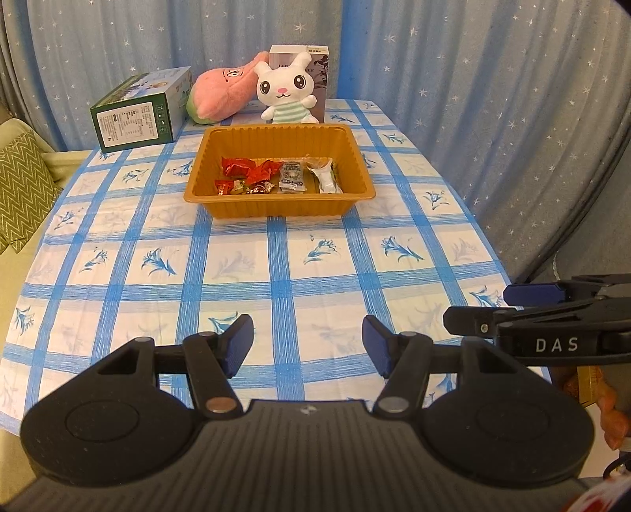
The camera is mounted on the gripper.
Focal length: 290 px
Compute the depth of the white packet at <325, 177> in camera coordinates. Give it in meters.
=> around 0.486 m
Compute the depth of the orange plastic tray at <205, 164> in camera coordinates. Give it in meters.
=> around 0.453 m
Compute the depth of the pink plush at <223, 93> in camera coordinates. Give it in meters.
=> around 0.595 m
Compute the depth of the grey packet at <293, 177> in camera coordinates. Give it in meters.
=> around 0.484 m
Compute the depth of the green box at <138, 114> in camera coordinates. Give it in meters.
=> around 0.529 m
